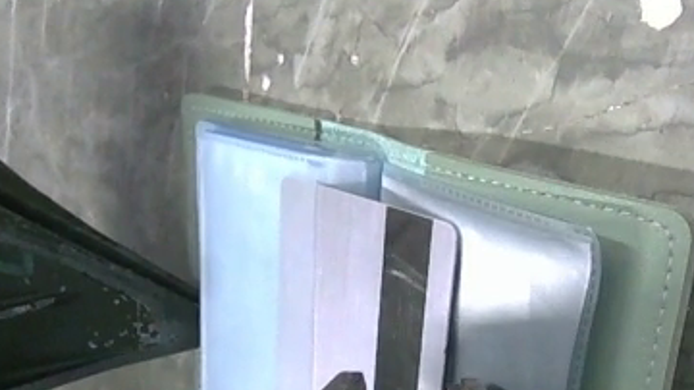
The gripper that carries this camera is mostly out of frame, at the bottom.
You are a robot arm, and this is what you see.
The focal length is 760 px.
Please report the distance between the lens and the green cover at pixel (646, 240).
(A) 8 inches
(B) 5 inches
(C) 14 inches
B
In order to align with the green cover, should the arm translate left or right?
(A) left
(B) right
B
